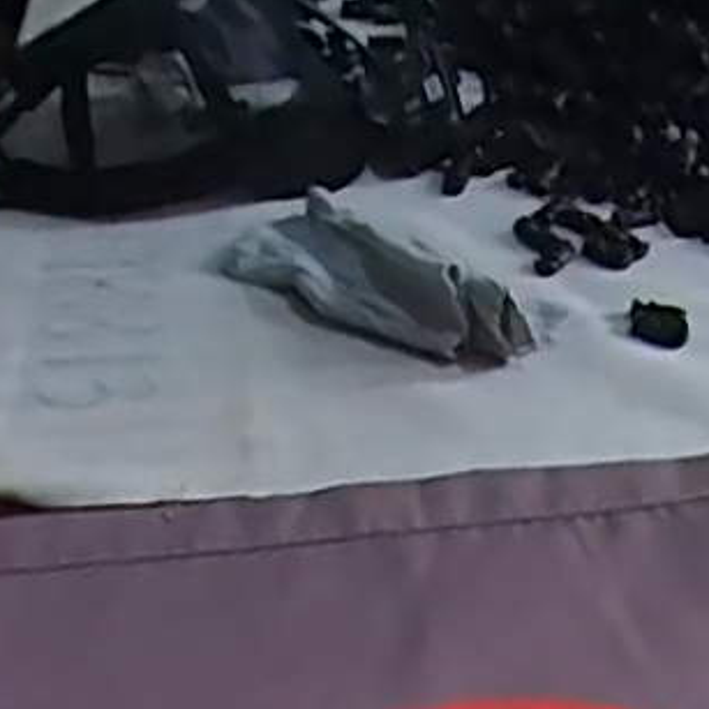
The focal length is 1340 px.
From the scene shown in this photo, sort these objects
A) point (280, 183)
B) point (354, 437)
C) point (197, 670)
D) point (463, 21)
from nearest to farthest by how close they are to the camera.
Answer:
1. point (197, 670)
2. point (354, 437)
3. point (280, 183)
4. point (463, 21)

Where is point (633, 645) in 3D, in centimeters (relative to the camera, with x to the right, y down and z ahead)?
(10.3, 10.7, 49.8)

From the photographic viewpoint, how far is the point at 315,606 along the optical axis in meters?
0.515

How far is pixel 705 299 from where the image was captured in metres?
0.688

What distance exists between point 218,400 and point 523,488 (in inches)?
6.03

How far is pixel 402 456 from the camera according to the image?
22.95 inches

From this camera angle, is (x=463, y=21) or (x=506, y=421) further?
(x=463, y=21)

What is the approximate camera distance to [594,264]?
717 mm

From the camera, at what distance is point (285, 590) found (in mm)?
523

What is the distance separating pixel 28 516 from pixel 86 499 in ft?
0.080

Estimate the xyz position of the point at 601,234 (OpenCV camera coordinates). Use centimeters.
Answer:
(13.6, -6.6, 73.6)

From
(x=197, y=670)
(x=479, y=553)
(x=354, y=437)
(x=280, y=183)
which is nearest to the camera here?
(x=197, y=670)

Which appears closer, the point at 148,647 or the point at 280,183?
the point at 148,647

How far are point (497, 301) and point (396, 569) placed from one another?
0.500 ft

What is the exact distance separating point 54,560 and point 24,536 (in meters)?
0.022

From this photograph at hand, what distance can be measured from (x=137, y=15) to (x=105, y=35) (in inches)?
1.24

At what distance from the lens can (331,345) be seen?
0.667 metres

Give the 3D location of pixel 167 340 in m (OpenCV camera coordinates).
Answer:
(-0.094, -0.007, 0.681)

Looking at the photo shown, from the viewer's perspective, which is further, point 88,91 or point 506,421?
point 88,91

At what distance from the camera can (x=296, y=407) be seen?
618 mm

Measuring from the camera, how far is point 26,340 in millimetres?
670

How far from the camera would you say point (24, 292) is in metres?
0.701

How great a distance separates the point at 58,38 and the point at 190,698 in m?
0.453
